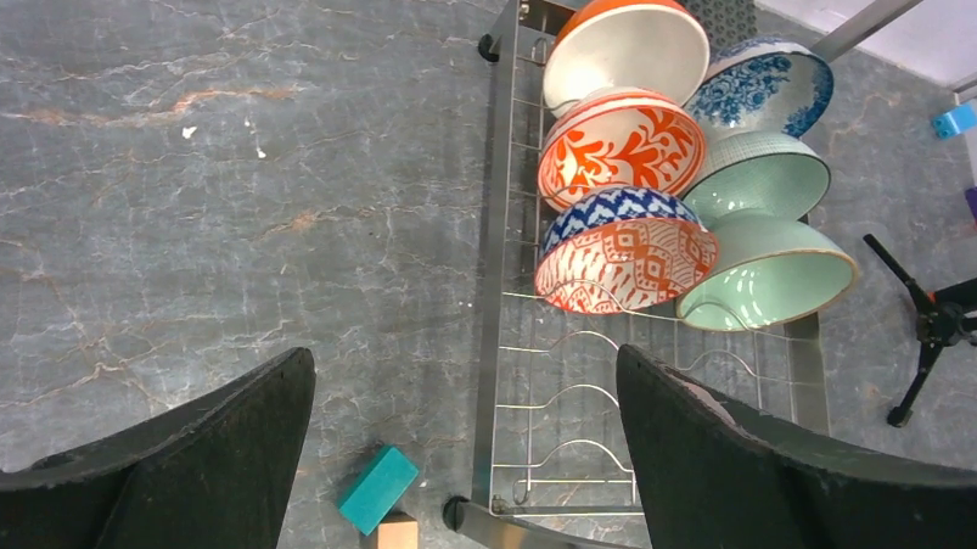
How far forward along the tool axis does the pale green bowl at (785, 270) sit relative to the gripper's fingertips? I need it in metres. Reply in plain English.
The remaining forward travel before the fingers are even with the pale green bowl at (785, 270) is 0.18 m.
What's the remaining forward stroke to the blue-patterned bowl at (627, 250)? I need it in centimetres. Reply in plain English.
For the fingertips to be even with the blue-patterned bowl at (627, 250), the arm must advance 19 cm.
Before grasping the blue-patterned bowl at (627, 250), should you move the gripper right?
yep
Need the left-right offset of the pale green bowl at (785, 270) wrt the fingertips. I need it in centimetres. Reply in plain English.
Measured left/right from the fingertips, the pale green bowl at (785, 270) sits 24 cm right.
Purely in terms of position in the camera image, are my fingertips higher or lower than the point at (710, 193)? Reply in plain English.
The fingertips are lower in the camera image.
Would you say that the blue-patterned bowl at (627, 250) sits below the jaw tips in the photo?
Nope.
